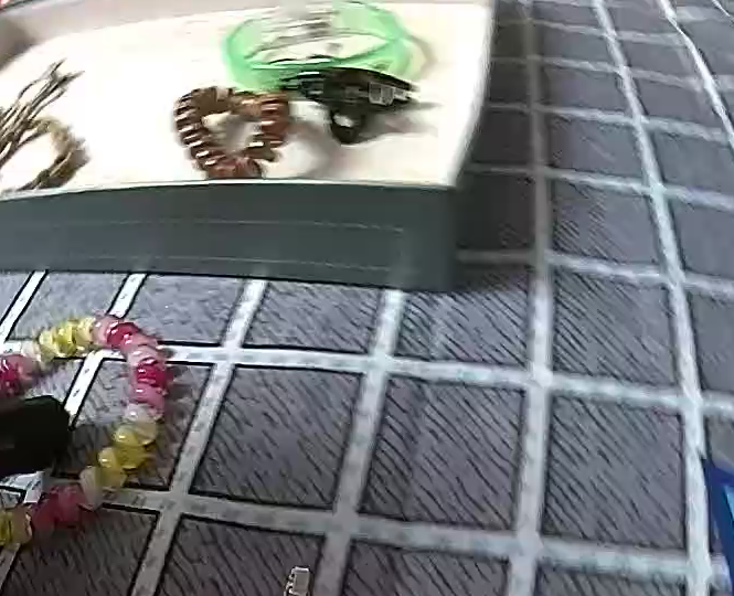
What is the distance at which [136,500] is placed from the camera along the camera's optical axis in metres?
0.14

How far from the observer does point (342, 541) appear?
0.14 metres

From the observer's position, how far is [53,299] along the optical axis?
0.653ft

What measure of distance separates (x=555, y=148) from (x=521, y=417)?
0.12 m

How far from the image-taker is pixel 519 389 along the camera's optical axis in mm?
159

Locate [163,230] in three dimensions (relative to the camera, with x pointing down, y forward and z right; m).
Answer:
(-0.021, 0.184, -0.056)

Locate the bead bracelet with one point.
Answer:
(131, 426)

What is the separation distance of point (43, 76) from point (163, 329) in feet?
0.65

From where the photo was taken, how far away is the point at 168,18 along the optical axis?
351 mm

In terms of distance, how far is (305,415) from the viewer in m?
0.16

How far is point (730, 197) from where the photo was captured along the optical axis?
20.9 centimetres

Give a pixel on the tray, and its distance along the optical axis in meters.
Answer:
(120, 244), 0.192 meters

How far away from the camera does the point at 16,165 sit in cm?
25.8

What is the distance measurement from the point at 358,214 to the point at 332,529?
76 mm

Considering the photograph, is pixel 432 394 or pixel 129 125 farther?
pixel 129 125

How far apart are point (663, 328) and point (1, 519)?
0.574ft

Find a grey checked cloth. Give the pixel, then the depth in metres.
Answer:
(628,277), 0.184 metres

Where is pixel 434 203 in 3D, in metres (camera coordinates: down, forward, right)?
(-0.023, 0.161, 0.016)

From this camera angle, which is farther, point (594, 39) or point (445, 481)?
point (594, 39)

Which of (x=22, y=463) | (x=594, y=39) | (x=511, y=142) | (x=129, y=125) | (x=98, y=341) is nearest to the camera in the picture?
(x=22, y=463)
